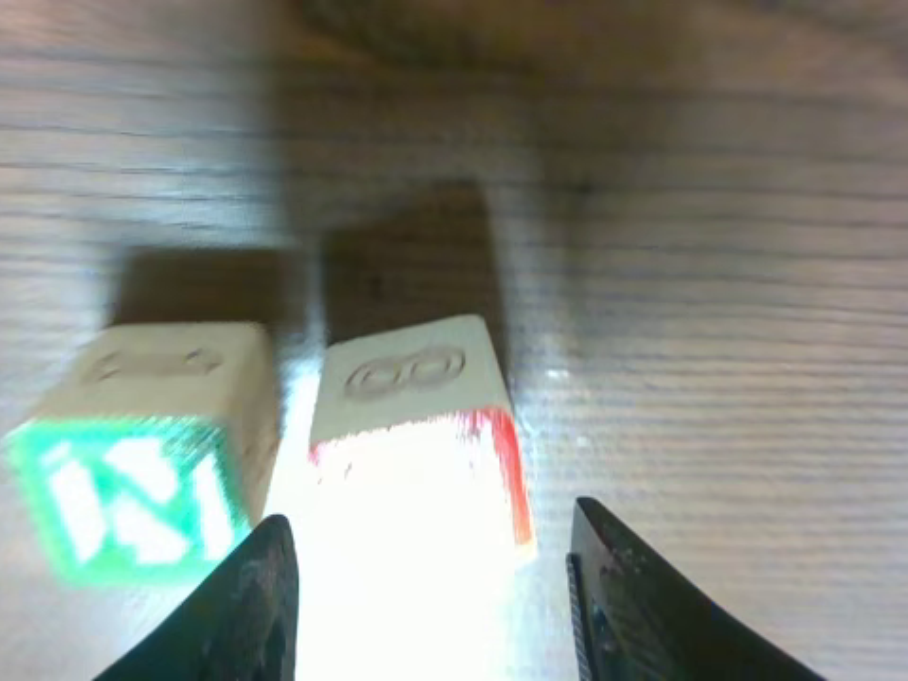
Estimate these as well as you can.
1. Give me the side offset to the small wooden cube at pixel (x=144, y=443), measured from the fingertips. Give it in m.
0.037 m to the left.
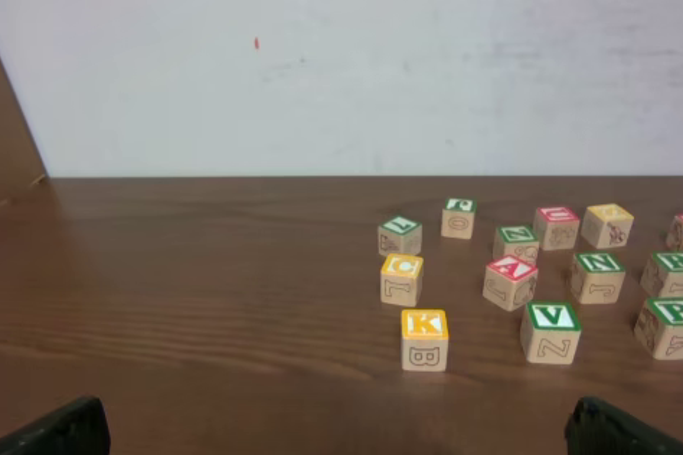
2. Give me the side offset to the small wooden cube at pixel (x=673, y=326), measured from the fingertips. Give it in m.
0.220 m to the right.
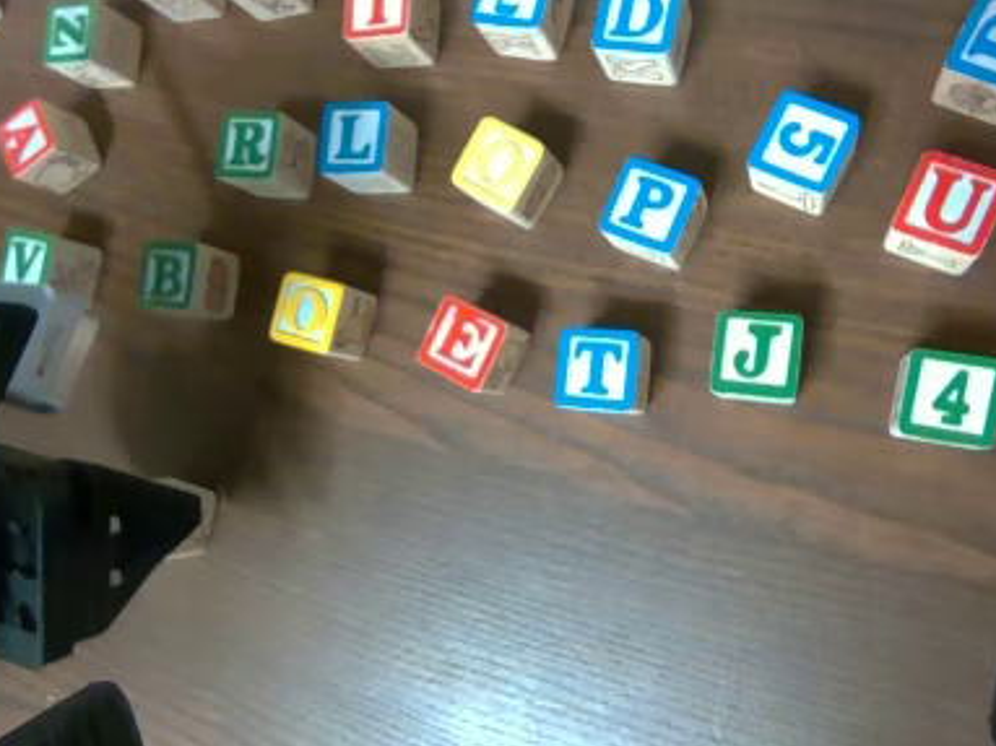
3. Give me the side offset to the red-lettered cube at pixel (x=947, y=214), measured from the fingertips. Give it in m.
0.136 m to the right.
